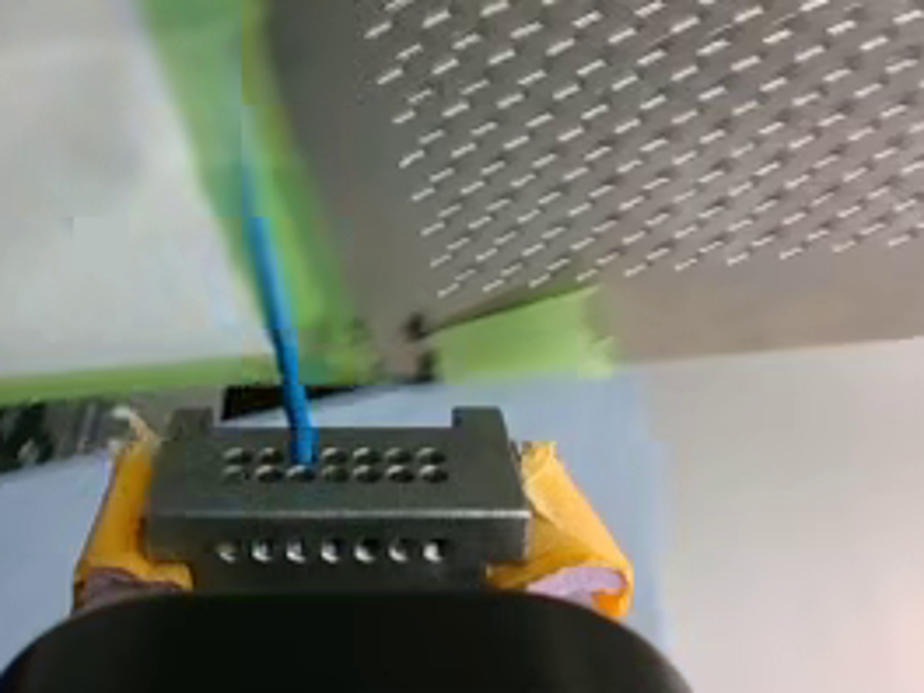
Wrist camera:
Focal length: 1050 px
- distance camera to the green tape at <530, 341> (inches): 18.6
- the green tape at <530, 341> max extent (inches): 2.9
